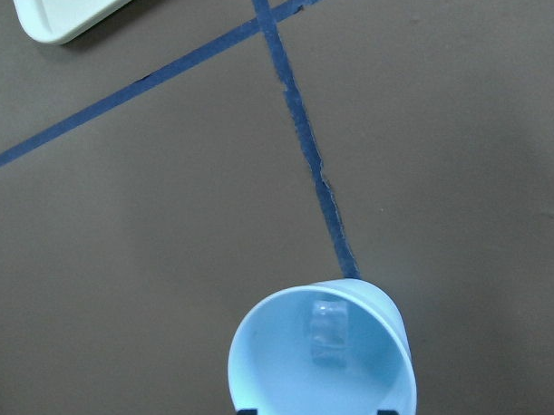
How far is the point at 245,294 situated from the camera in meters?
0.268

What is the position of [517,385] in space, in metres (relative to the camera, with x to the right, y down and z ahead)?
(0.124, 0.092, 0.215)

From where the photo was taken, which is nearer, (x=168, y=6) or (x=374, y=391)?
(x=374, y=391)

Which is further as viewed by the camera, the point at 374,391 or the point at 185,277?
the point at 185,277

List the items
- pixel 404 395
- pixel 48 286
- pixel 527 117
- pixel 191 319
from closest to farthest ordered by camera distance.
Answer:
pixel 404 395
pixel 527 117
pixel 191 319
pixel 48 286

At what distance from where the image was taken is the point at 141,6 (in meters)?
0.293

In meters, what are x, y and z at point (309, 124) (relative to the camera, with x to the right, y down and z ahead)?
(0.020, -0.050, 0.253)

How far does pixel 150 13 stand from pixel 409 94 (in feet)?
0.611

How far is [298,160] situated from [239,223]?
5.5cm

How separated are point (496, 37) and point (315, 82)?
99mm

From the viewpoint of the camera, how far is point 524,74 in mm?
214

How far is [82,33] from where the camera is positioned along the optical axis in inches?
12.25

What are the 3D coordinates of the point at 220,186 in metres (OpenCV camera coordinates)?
(-0.037, -0.014, 0.273)

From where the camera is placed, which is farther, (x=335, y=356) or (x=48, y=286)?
(x=48, y=286)

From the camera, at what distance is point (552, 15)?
0.686ft

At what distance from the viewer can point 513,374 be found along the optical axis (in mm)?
216

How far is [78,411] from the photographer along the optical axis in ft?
1.033

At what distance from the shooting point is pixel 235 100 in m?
0.269

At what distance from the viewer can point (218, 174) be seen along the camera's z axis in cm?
27.4

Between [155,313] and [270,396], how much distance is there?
0.127 metres

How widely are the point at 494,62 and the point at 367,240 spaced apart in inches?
4.56

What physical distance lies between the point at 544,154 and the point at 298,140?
0.131 meters

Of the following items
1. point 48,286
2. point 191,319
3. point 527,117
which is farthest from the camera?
point 48,286
